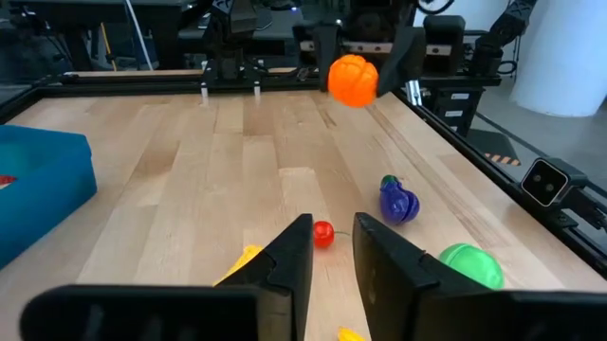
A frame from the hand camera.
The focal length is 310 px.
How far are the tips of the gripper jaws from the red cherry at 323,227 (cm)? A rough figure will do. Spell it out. Nineteen centimetres
